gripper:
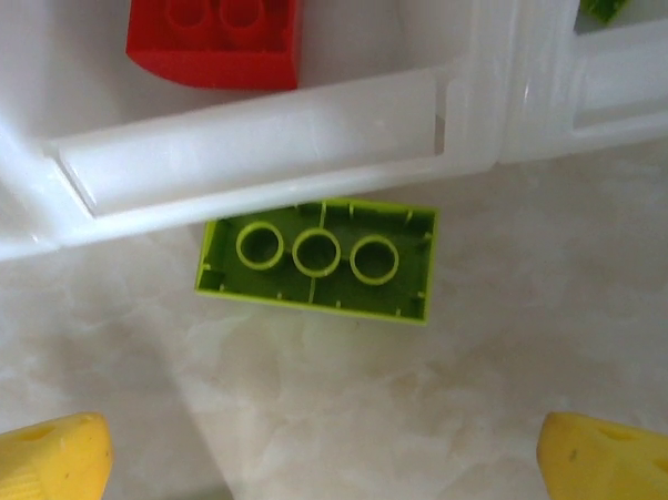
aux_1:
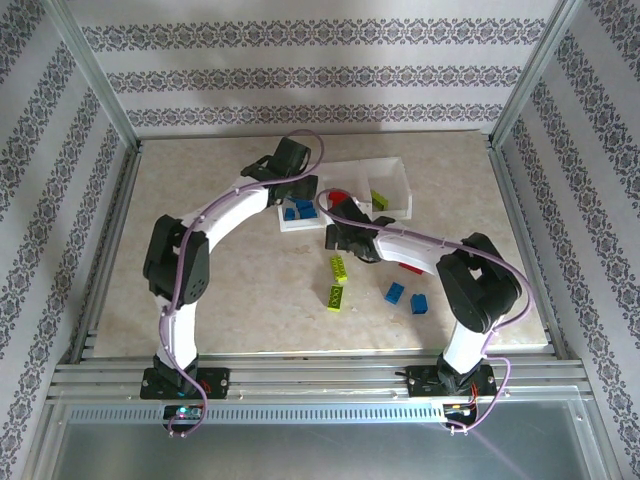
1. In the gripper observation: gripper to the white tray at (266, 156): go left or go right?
left
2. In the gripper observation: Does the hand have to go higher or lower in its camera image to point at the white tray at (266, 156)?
up
